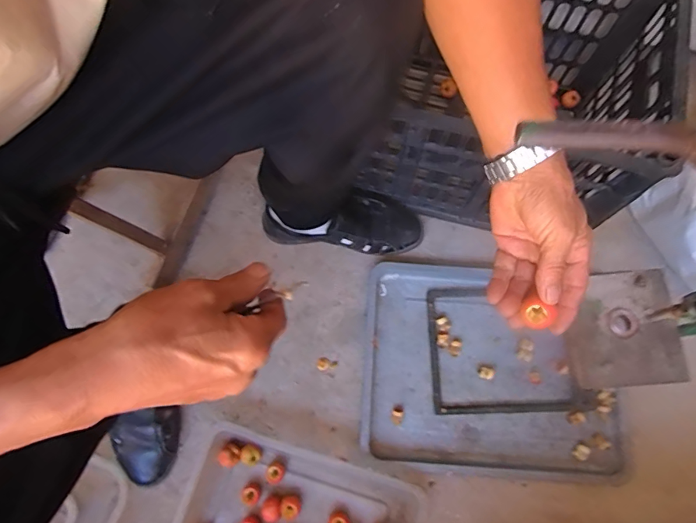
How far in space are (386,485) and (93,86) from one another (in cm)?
59.2

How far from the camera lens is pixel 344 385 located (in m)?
0.685

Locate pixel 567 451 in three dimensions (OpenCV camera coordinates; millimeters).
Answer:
(323, 280, 649)

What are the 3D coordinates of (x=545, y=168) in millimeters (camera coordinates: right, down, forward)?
(158, -74, 353)

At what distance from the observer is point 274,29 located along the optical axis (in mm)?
293

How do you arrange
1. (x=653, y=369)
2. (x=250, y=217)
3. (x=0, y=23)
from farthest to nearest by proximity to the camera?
(x=250, y=217), (x=653, y=369), (x=0, y=23)

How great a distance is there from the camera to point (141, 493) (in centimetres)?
65.2

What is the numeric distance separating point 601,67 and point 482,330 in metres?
0.495

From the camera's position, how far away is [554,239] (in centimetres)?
35.4

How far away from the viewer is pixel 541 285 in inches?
14.67

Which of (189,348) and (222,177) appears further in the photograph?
(222,177)

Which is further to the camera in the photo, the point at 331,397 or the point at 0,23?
the point at 331,397

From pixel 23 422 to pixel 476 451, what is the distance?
1.974 ft

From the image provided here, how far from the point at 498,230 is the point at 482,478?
429mm

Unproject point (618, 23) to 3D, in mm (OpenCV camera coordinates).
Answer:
(410, -361, 668)

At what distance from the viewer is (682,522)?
62.9 cm

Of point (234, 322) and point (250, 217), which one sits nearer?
point (234, 322)

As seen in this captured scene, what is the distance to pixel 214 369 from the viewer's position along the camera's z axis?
0.243 meters

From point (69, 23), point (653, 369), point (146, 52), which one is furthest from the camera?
point (653, 369)

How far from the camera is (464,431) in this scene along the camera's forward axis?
2.170 feet

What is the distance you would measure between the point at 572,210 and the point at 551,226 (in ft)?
0.074

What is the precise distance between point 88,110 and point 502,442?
657 mm

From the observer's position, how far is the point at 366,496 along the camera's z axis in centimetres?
63.7
